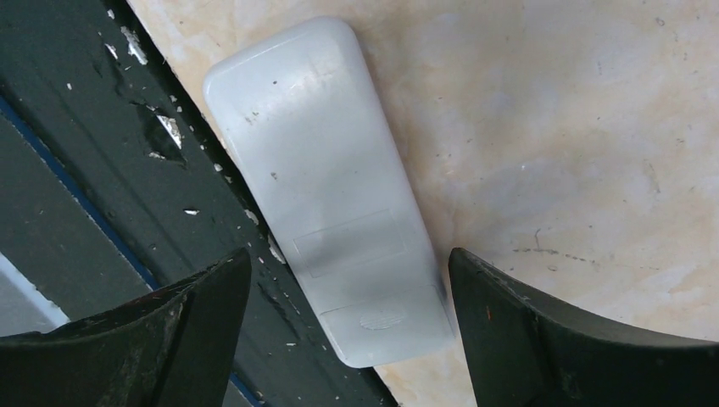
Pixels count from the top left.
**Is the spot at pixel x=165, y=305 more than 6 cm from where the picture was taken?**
Yep.

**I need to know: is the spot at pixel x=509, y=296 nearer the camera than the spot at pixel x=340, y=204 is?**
Yep.

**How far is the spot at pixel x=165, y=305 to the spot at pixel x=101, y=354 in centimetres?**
The spot at pixel x=101, y=354 lies at a distance from the spot at pixel x=165, y=305 of about 2.5 cm.

